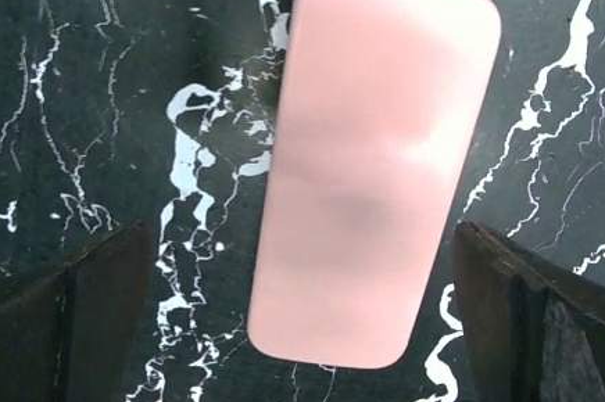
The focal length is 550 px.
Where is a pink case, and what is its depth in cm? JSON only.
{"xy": [393, 49], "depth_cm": 17.7}
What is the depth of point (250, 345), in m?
0.268
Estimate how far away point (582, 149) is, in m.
0.225
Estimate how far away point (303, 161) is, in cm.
19.4
